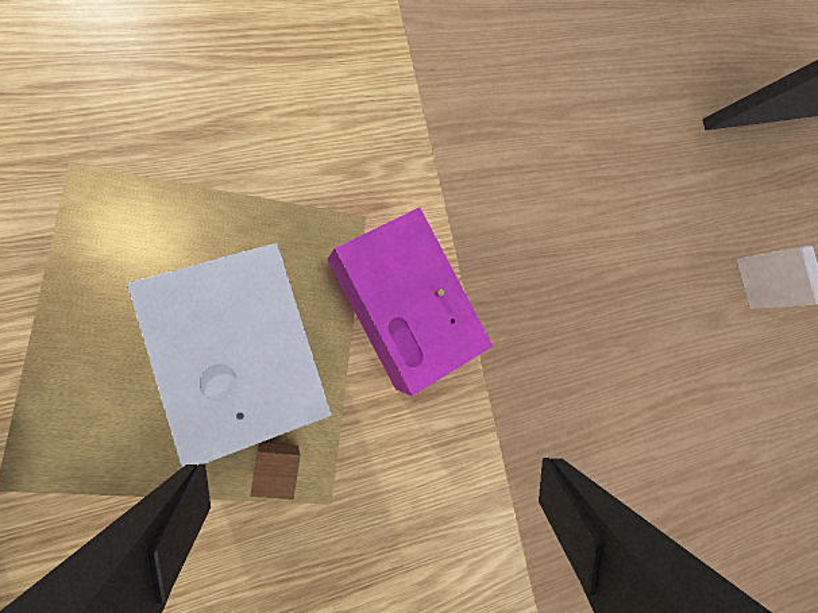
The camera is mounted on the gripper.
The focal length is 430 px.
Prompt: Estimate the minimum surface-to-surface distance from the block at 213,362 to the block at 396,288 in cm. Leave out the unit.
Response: 4.6

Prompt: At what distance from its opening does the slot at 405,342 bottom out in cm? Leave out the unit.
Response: 0.5

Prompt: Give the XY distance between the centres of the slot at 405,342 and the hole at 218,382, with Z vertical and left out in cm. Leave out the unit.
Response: 15.0

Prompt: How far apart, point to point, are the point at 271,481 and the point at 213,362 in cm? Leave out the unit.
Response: 11.3

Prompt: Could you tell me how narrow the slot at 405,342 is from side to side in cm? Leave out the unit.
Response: 1.8

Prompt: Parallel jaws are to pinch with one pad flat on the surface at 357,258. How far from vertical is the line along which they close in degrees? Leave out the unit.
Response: 0

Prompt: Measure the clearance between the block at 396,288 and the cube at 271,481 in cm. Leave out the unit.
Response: 10.3

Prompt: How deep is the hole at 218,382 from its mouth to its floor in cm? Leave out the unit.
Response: 0.4

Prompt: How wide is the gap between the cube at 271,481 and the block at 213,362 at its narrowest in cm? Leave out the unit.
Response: 1.4

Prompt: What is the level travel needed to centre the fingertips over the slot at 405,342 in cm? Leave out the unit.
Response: 9.2

